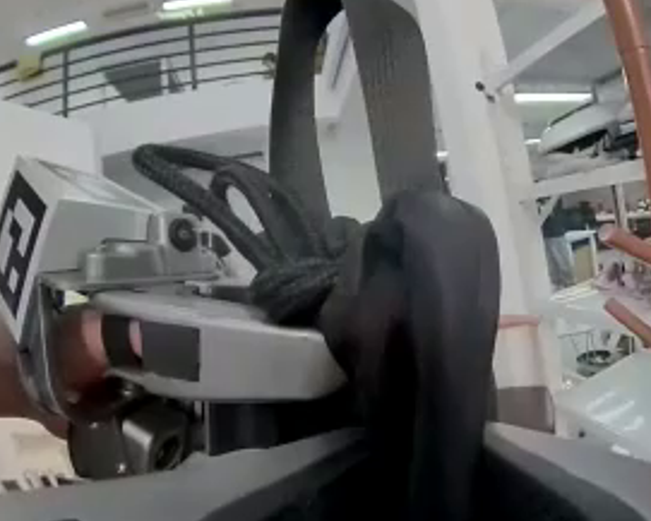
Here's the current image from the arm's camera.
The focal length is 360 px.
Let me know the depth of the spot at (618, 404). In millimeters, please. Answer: 1048 millimeters
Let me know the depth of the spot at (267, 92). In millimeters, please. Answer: 3607 millimeters
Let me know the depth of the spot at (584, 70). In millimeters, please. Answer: 1056 millimeters
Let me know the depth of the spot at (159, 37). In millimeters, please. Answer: 3652 millimeters
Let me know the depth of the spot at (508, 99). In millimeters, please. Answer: 1207 millimeters
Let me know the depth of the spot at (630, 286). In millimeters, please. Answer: 971 millimeters
